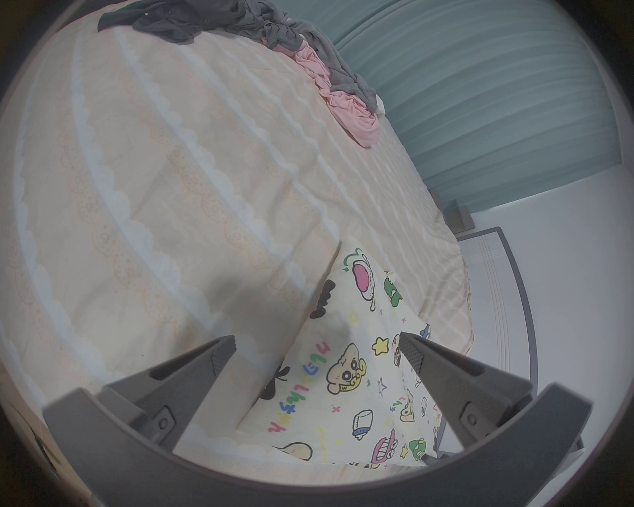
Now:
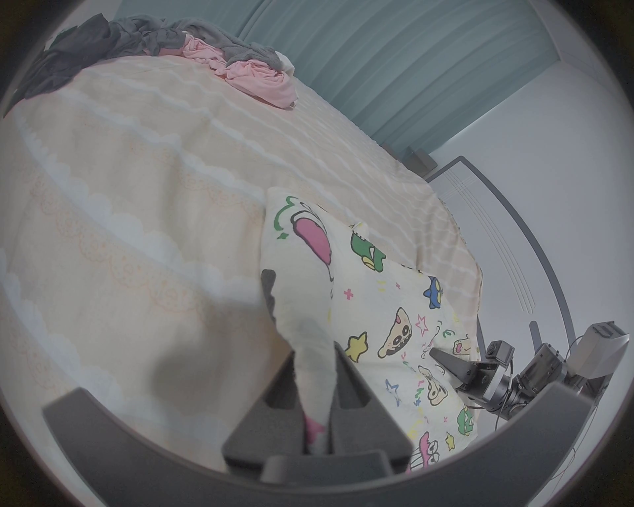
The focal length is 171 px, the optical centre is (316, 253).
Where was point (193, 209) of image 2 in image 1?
[303, 234]
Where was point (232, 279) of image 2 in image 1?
[315, 286]
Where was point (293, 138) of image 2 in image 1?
[366, 183]
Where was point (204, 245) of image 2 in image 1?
[305, 261]
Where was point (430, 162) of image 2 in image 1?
[469, 222]
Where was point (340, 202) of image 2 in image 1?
[382, 248]
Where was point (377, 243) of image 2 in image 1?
[398, 288]
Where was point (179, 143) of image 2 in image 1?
[297, 173]
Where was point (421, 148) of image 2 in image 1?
[466, 205]
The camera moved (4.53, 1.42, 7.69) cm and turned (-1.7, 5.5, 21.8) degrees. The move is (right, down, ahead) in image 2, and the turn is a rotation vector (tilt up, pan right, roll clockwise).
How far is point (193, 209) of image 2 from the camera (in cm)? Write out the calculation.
Same point in image 1: (303, 234)
Lens distortion: too large to triangulate
Depth by eye ≈ 9.7 cm
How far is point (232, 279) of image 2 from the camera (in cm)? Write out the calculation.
Same point in image 1: (315, 286)
Lens distortion: small
Without the rotation = (315, 286) rotated by (1.7, -5.5, -21.8) degrees = (310, 282)
Shift in x = 310 - 232 = 78 px
Pixels from centre = 310 - 316 = -6 px
Depth = (focal length * move right - pixels from centre * move ahead) / shift = (171 * 4.53 - (-6) * 7.69) / 78 = (774.63 - (-46.14)) / 78 = 820.77 / 78 = 10.5 cm
